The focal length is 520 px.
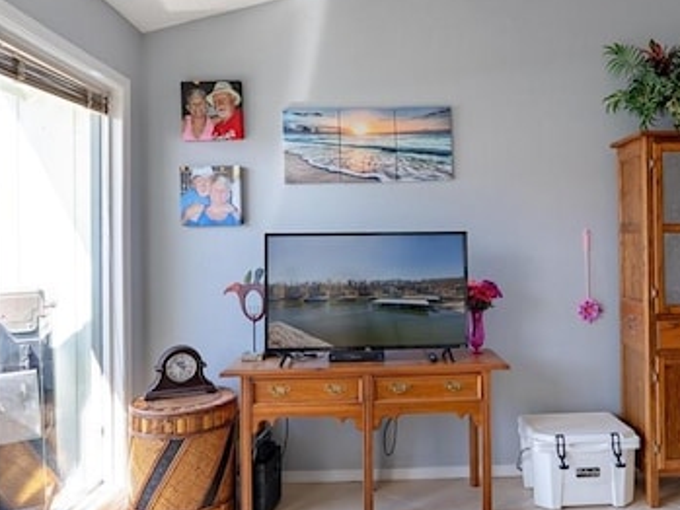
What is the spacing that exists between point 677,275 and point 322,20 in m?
2.30

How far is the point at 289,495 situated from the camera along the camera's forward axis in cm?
283

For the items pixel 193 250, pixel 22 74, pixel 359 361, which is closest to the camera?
pixel 22 74

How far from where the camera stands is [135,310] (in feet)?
9.70

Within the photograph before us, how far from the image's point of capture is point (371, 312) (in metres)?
2.58

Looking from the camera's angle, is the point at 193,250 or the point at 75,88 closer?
the point at 75,88

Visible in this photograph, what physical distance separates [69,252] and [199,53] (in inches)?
49.6

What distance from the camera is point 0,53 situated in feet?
6.68

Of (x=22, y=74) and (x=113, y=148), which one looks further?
(x=113, y=148)

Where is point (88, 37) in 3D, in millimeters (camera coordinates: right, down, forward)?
(-1105, -986, 2481)

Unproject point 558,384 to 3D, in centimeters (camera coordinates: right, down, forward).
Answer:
(123, 72, 280)

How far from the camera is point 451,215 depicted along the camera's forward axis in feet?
9.25

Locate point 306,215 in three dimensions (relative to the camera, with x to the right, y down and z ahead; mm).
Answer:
(-159, -227, 2911)

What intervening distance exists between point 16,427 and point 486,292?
6.75 feet

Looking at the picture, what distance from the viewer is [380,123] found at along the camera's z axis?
2.83 meters

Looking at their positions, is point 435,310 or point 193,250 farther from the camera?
point 193,250

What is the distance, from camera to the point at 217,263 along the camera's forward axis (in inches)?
118

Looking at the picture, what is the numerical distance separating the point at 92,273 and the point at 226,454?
1105 millimetres

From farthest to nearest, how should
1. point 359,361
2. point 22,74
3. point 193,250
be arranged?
1. point 193,250
2. point 359,361
3. point 22,74

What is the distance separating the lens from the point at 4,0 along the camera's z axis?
1953 mm

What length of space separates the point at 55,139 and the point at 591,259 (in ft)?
8.88

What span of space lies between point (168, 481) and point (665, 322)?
241cm

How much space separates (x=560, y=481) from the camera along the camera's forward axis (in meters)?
2.43
